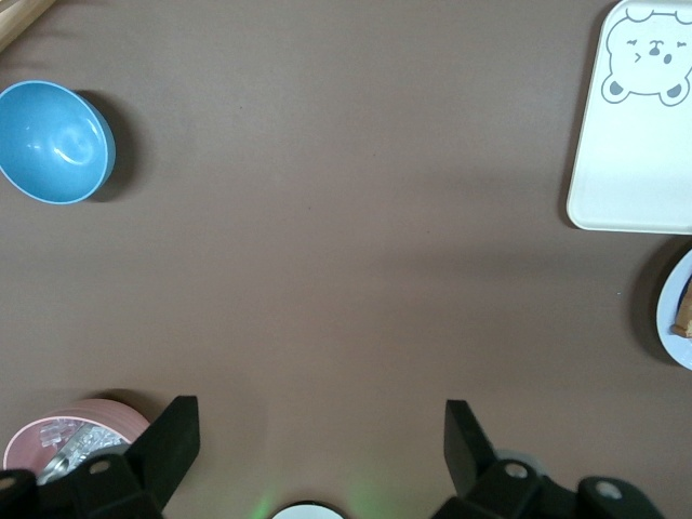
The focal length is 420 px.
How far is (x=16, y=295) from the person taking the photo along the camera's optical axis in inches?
22.36

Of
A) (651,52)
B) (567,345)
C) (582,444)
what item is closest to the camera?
(651,52)

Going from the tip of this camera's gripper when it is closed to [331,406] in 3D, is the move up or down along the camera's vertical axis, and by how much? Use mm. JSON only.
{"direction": "down", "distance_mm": 146}

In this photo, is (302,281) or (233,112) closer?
(233,112)

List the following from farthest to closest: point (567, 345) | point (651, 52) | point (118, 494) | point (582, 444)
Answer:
point (582, 444) → point (567, 345) → point (651, 52) → point (118, 494)

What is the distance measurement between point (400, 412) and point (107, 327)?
0.435 meters

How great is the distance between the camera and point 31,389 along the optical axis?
0.609 m

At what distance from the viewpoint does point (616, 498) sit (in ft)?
0.303

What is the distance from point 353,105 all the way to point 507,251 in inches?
10.71

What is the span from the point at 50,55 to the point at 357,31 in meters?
0.358

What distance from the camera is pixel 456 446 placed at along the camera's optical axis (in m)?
0.133

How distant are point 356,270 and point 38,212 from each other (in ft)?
1.371

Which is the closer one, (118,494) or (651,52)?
(118,494)

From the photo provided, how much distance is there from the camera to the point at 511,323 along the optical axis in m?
0.579

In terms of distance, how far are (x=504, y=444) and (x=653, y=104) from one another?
1.651ft

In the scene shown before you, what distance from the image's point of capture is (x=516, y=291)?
0.566m

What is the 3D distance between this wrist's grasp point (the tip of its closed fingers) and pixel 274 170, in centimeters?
40.8

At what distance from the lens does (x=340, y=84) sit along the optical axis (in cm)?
49.3

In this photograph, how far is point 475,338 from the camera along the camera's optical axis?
58.5 centimetres

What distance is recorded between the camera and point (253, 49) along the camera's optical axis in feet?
1.582

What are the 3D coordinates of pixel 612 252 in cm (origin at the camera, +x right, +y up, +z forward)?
(34.9, 1.6, 55.1)

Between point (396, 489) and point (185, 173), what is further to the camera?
point (396, 489)

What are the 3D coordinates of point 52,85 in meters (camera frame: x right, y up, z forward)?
(-0.321, 0.193, 0.449)

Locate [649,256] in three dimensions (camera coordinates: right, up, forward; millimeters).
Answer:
(399, 10, 553)

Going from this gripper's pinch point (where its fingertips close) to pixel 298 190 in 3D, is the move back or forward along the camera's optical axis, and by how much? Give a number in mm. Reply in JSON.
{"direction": "forward", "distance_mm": 364}

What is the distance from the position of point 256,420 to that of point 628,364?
54.7 cm

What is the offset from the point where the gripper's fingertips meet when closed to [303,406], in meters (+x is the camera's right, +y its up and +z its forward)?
(-0.058, -0.146, 0.451)
